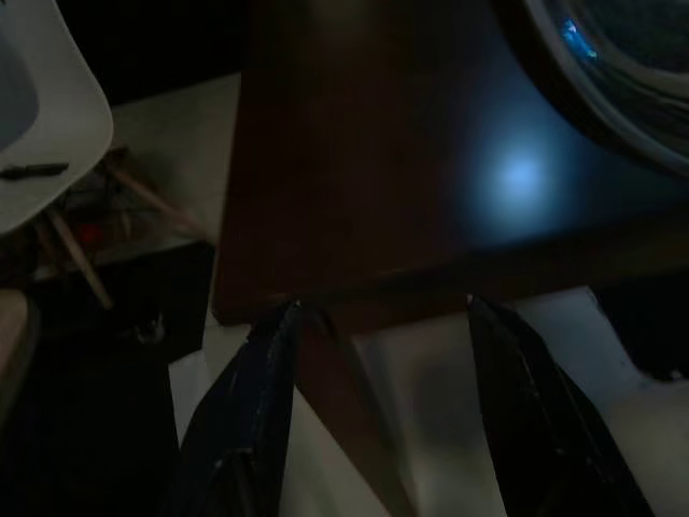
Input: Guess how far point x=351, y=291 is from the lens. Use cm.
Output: roughly 20.6 centimetres
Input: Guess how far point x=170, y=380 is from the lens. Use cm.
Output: roughly 98.4 centimetres
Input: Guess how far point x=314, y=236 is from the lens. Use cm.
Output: roughly 22.7 centimetres
